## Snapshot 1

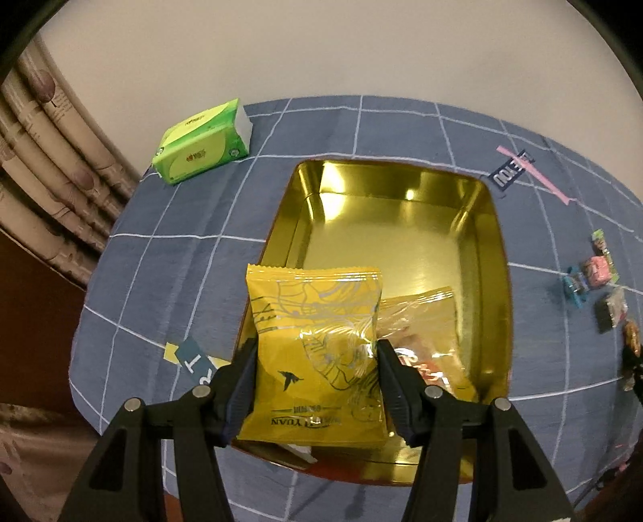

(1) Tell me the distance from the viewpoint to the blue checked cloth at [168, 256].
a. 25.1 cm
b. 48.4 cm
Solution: a. 25.1 cm
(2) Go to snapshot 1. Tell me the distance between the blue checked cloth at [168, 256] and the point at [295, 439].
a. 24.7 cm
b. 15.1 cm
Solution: a. 24.7 cm
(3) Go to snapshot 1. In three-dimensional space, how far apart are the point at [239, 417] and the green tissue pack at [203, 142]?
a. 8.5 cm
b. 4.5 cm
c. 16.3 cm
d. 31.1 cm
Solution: d. 31.1 cm
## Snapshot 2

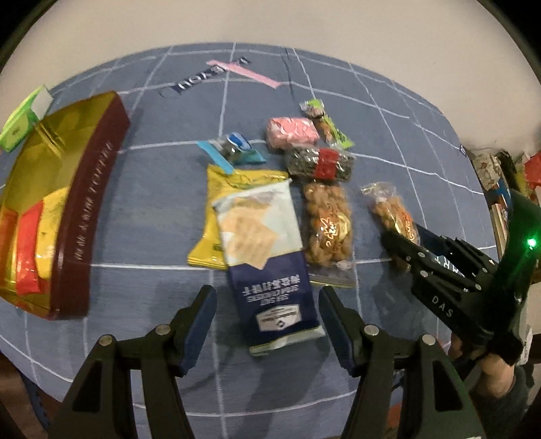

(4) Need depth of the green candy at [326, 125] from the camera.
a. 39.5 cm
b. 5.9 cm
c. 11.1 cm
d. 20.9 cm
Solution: d. 20.9 cm
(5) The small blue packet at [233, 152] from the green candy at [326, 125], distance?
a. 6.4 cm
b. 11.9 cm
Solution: b. 11.9 cm
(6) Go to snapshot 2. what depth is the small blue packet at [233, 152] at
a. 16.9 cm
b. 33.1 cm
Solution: a. 16.9 cm
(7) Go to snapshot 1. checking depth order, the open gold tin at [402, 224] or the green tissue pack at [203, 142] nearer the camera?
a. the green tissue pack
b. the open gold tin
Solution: b. the open gold tin
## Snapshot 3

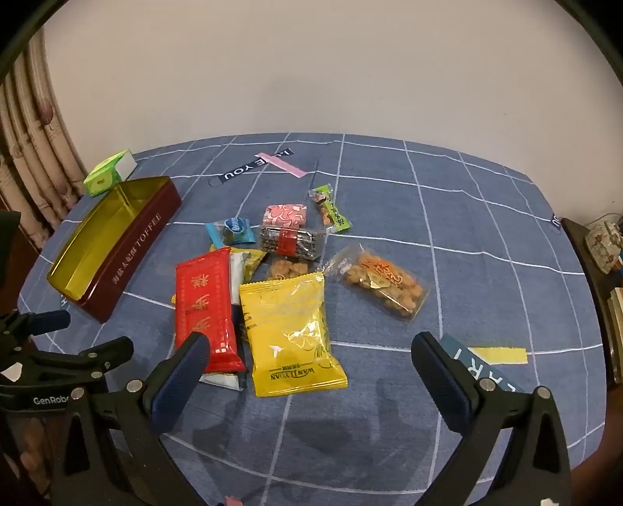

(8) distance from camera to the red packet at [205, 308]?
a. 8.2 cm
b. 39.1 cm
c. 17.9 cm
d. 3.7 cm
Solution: c. 17.9 cm
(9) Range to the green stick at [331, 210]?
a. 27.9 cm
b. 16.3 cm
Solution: a. 27.9 cm
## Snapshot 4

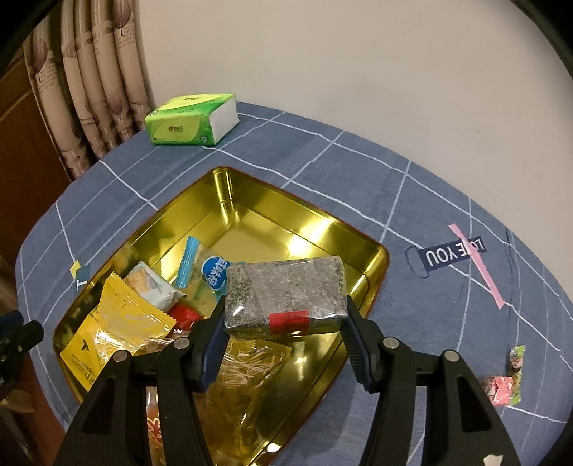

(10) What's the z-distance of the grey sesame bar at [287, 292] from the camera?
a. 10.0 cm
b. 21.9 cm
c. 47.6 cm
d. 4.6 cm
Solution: a. 10.0 cm
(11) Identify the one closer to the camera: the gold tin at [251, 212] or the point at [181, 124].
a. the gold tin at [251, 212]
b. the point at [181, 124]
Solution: a. the gold tin at [251, 212]
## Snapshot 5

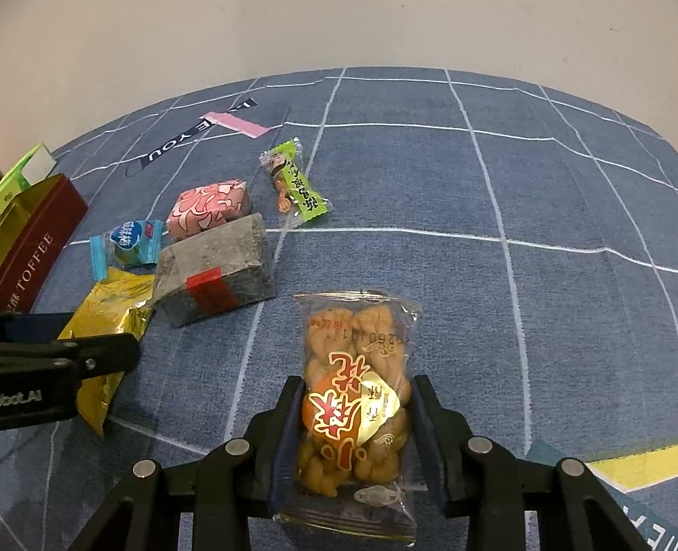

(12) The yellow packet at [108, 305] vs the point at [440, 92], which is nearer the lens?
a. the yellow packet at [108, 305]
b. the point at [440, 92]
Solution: a. the yellow packet at [108, 305]
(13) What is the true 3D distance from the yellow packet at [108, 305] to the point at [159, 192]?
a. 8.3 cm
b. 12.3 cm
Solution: b. 12.3 cm
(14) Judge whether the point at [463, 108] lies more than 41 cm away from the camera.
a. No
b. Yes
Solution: a. No
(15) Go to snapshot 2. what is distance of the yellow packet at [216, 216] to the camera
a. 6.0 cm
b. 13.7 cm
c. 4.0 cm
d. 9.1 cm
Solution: b. 13.7 cm
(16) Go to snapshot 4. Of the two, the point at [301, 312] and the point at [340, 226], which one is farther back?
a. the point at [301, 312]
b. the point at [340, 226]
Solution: b. the point at [340, 226]
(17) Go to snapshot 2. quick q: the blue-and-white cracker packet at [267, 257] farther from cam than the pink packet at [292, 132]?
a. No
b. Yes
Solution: a. No
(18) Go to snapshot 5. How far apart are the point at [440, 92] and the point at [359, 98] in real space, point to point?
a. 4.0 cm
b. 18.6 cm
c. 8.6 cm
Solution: c. 8.6 cm
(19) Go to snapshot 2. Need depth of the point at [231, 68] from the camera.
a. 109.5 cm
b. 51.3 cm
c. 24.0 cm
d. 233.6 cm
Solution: c. 24.0 cm
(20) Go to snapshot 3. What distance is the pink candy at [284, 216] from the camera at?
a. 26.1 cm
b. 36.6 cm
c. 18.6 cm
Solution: a. 26.1 cm
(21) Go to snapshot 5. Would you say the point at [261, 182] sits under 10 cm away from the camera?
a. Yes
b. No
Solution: b. No
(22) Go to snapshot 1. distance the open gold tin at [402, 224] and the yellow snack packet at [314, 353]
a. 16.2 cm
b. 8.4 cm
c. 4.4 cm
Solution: a. 16.2 cm
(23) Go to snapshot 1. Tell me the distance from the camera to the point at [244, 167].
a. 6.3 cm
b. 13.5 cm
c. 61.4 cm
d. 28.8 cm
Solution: d. 28.8 cm
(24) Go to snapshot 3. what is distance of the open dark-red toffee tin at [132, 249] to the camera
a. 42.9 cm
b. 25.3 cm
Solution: b. 25.3 cm
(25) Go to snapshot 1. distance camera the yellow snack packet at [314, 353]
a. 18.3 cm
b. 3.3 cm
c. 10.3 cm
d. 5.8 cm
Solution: c. 10.3 cm
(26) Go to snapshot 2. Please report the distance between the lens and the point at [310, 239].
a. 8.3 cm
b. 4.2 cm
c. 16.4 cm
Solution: c. 16.4 cm
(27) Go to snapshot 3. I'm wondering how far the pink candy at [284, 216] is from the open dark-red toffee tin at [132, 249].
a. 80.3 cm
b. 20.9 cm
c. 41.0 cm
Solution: b. 20.9 cm
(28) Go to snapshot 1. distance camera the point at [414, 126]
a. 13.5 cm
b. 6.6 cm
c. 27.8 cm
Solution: c. 27.8 cm
